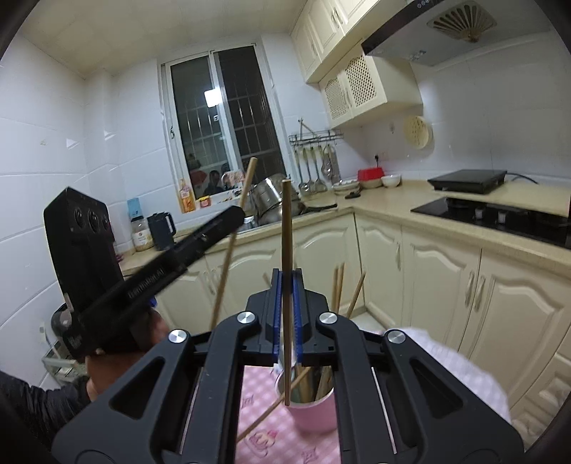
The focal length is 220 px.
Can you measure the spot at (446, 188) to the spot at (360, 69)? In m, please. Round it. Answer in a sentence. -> distance from the spot at (446, 188) to the spot at (360, 69) is roughly 0.89 m
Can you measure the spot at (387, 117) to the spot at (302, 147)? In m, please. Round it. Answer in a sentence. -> distance from the spot at (387, 117) to the spot at (302, 147) is roughly 0.73 m
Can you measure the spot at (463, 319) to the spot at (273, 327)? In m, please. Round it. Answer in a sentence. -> distance from the spot at (463, 319) to the spot at (273, 327) is roughly 0.86 m
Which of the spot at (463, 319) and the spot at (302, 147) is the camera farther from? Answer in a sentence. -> When the spot at (463, 319) and the spot at (302, 147) are compared by camera distance, the farther is the spot at (302, 147).
